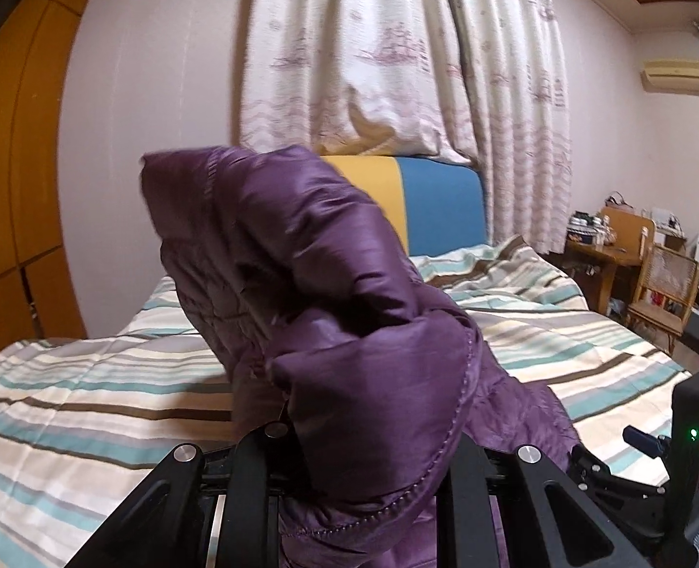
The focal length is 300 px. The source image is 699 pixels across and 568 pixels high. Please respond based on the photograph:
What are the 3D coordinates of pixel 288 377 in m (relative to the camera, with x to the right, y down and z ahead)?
(-0.015, 0.022, 0.068)

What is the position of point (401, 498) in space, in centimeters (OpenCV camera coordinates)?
(1.2, 5.0, 5.7)

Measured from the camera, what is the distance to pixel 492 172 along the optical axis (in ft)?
3.790

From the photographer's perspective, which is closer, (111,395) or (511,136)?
(111,395)

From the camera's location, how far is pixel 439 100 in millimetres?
1105

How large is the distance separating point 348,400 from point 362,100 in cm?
117.9

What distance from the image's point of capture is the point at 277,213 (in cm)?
8.9

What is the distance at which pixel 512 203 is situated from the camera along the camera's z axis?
119.8cm

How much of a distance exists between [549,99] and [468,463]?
5.627ft

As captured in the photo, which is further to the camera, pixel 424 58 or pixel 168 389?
pixel 424 58

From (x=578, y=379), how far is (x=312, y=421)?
0.460m

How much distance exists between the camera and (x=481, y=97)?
1037 mm

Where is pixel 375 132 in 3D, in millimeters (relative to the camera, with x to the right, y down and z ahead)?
(97, -582, 1059)

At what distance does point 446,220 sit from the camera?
1109mm

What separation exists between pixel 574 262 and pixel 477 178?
831 millimetres

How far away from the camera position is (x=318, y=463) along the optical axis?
0.065m

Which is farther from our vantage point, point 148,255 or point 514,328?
point 148,255

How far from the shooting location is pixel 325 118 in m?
1.049

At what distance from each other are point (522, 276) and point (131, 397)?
1.080m

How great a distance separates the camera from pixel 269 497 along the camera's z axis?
60 millimetres

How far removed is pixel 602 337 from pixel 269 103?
1306mm

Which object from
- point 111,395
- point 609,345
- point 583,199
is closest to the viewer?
point 111,395

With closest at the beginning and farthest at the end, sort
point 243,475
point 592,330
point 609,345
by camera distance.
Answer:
point 243,475 → point 609,345 → point 592,330
